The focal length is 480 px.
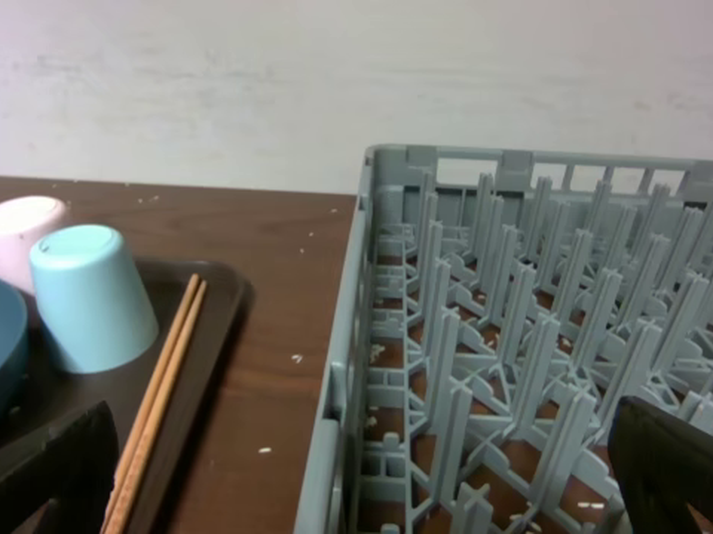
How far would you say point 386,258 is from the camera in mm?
456

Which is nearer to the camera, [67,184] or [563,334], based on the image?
[563,334]

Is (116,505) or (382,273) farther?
(382,273)

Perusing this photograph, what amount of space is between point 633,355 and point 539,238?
0.21 metres

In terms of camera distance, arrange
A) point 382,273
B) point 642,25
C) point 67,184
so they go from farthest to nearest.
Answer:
point 67,184
point 642,25
point 382,273

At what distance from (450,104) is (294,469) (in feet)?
1.40

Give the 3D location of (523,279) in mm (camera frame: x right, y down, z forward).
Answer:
(107, 8, 306)

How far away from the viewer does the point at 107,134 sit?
1.959 ft

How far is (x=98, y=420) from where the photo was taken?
91 millimetres

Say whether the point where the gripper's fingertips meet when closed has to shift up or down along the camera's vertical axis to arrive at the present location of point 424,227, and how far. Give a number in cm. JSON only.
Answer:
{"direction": "up", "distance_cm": 7.2}

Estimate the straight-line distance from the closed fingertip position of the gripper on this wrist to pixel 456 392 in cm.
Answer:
12.6

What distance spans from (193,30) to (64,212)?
0.903 ft

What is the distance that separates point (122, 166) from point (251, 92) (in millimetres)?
202

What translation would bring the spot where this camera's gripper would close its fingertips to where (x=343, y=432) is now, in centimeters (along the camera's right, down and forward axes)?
(-0.7, 3.3, 10.1)

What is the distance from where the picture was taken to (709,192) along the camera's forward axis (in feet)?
1.49

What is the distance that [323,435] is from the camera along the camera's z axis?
0.17 meters

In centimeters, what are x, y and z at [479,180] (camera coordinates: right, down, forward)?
(13.1, -9.3, 51.2)

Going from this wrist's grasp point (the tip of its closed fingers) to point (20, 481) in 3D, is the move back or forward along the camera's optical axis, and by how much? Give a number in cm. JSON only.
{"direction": "back", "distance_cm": 2.3}

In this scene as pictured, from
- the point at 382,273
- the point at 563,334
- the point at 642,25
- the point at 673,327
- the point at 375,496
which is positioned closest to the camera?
the point at 375,496

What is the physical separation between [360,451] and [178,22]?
492 millimetres

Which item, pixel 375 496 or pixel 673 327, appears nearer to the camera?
pixel 375 496

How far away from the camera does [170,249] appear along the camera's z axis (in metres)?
0.48

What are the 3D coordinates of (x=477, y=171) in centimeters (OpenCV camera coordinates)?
(13.0, -10.3, 51.4)

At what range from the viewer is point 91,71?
0.56m

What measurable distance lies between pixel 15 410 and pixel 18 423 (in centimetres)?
1.2

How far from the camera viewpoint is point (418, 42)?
0.51 m

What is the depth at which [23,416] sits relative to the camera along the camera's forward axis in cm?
30.0
